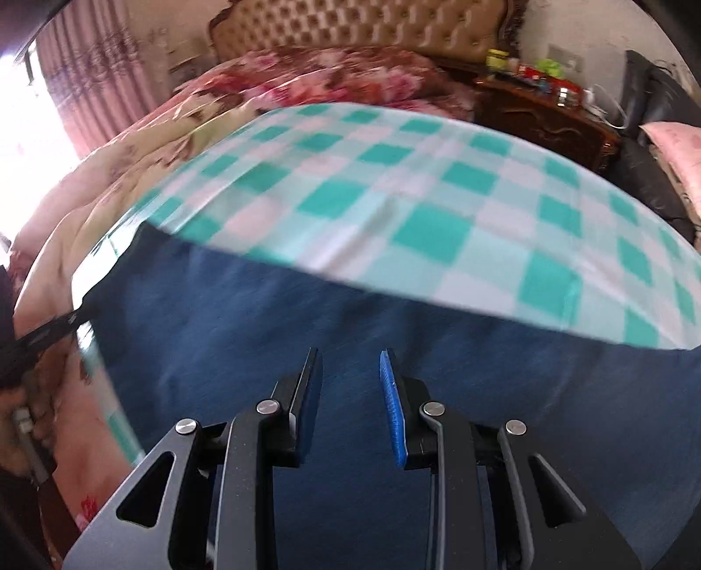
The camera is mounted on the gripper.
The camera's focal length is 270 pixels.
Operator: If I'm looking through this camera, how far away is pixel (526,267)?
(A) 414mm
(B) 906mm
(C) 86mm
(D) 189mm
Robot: (D) 189mm
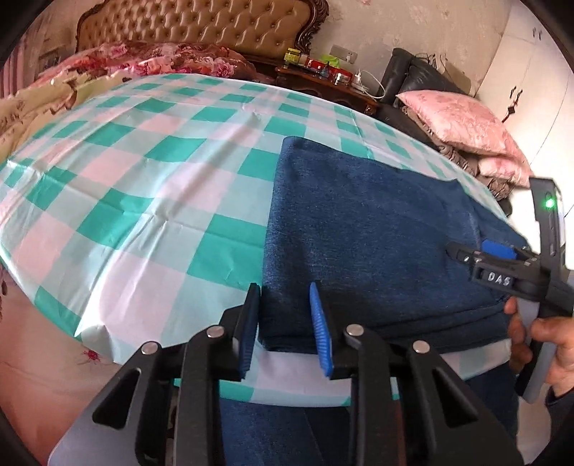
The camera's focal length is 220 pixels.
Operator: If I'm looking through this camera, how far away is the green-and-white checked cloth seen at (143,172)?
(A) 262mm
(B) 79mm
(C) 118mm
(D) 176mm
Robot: (D) 176mm
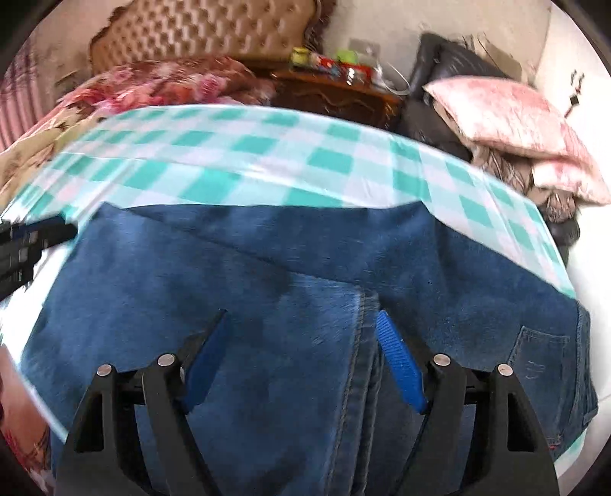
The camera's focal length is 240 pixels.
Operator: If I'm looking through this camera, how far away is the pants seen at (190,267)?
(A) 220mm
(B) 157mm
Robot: (B) 157mm
